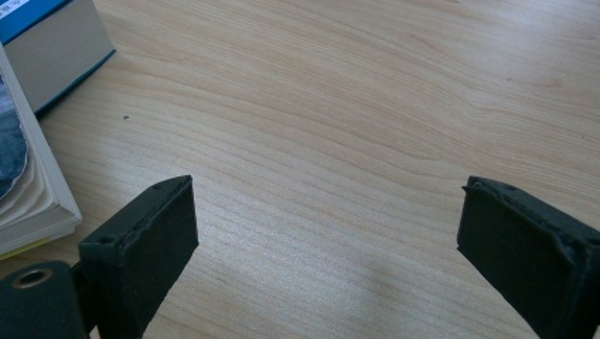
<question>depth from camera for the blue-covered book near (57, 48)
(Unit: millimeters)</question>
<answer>Roughly 151mm</answer>
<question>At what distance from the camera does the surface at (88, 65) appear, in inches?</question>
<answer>Roughly 6.7in</answer>
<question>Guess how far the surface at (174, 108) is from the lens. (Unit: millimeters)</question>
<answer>Roughly 168mm</answer>
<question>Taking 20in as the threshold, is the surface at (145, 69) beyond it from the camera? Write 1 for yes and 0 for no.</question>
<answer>0</answer>
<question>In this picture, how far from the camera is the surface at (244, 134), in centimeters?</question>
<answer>Roughly 16.1cm</answer>
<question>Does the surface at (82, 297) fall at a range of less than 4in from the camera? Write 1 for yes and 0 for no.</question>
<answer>1</answer>
